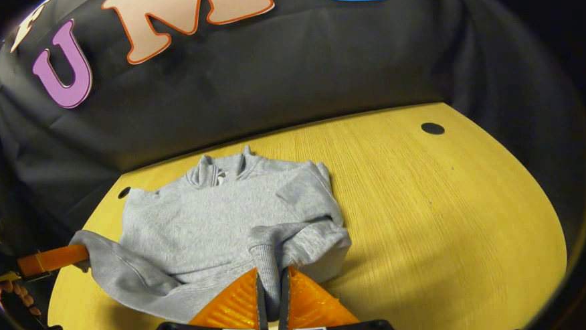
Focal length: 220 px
[request] Does the camera see the surface at (343, 214) at a greater distance than the surface at (338, 291)? True or false?
[reply] True
[request] How far are the surface at (204, 163) and the surface at (382, 274) from each other?
[reply] 39.9 cm
[request] Can you measure the surface at (418, 112) to the surface at (398, 319)?
[reply] 49.4 cm
[request] What's the distance to the surface at (407, 217) from the camera position?
[reply] 24.1 cm
[request] How far away from the viewer does the surface at (382, 274) sit?
[reply] 19.0 cm
[request] the surface at (418, 112) or the surface at (398, 319) nearer to camera
[reply] The surface at (398, 319)
[request] Find the depth of the surface at (204, 163).
[reply] 42.9 cm
[request] how far apart the surface at (407, 217) and the surface at (343, 214)
[reply] 8.7 cm
